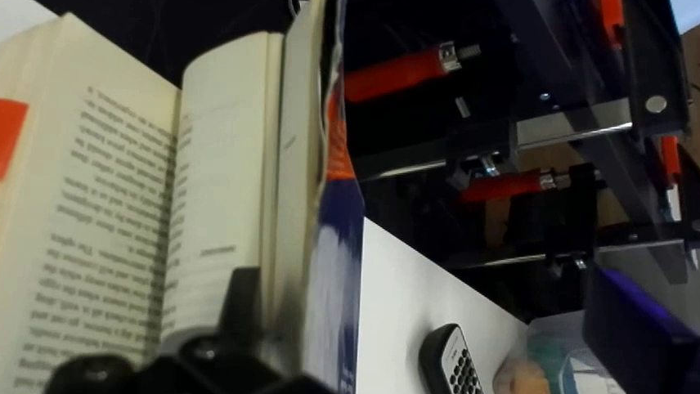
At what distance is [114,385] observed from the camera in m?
0.099

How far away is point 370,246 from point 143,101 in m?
0.231

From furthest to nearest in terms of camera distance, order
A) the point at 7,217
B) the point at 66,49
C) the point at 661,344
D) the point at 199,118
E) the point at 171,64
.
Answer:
the point at 171,64
the point at 199,118
the point at 66,49
the point at 7,217
the point at 661,344

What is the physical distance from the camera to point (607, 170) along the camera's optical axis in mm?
422

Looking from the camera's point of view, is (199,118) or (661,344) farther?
(199,118)

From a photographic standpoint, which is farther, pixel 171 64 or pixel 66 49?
pixel 171 64

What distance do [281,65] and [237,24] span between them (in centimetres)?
137.0

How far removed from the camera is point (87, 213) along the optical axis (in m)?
0.180

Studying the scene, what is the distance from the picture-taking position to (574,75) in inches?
12.99

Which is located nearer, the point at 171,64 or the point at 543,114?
the point at 543,114

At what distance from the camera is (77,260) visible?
0.175 m

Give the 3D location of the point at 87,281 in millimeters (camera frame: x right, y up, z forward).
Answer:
(-80, -26, 177)

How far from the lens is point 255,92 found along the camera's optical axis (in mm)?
203

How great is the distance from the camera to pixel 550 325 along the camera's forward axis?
2.240 feet

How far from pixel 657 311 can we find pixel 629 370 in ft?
0.054

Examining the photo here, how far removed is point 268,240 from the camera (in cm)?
18.3

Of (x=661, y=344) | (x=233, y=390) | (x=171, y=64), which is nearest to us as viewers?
(x=233, y=390)

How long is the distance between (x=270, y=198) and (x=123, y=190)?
5.0 centimetres

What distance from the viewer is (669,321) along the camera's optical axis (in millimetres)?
132

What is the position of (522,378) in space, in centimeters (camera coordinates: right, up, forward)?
(16.5, -17.5, 58.2)

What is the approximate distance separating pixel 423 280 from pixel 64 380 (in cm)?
38.8

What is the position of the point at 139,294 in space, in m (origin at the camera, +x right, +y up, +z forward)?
(-0.069, -0.032, 0.192)

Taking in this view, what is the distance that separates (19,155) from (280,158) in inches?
3.01
